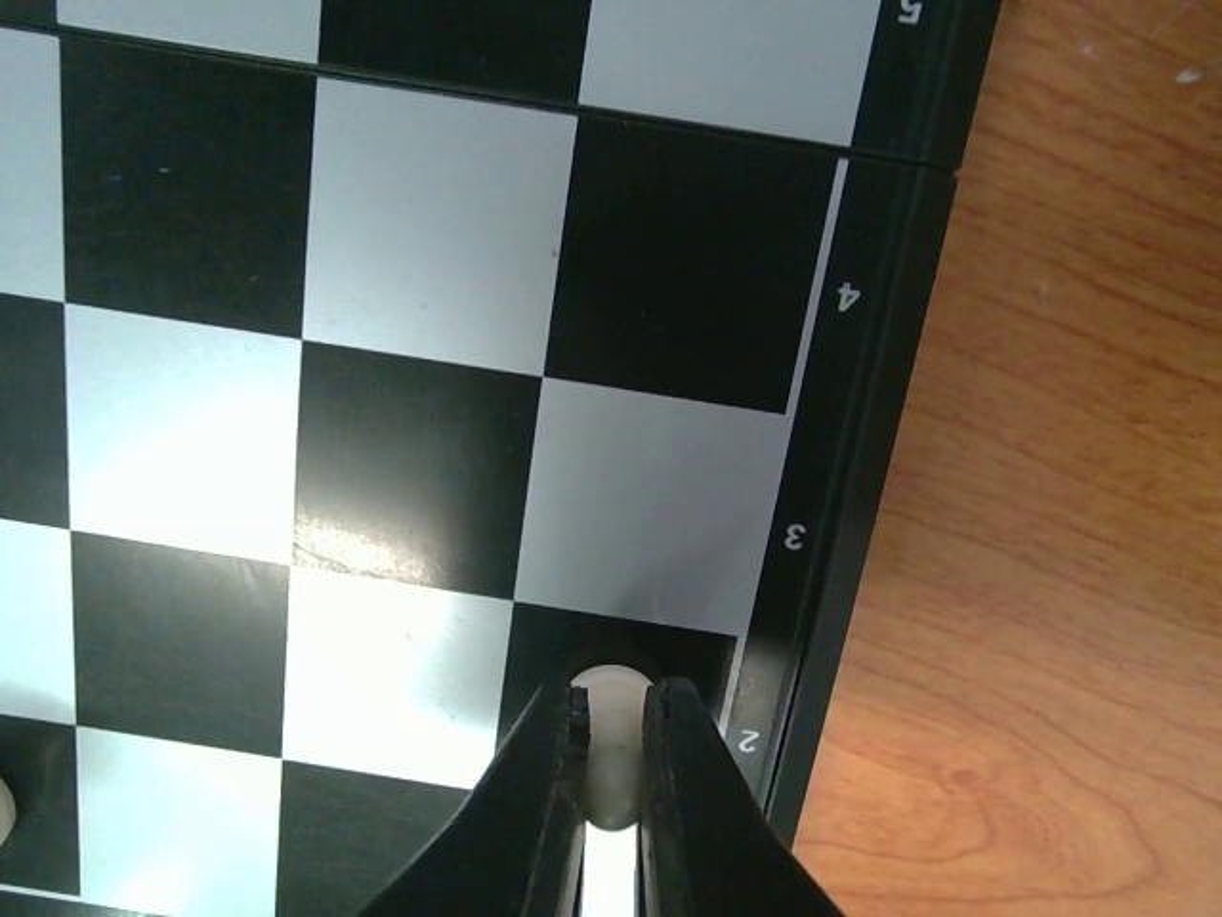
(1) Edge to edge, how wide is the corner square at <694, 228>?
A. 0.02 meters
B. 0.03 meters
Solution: B
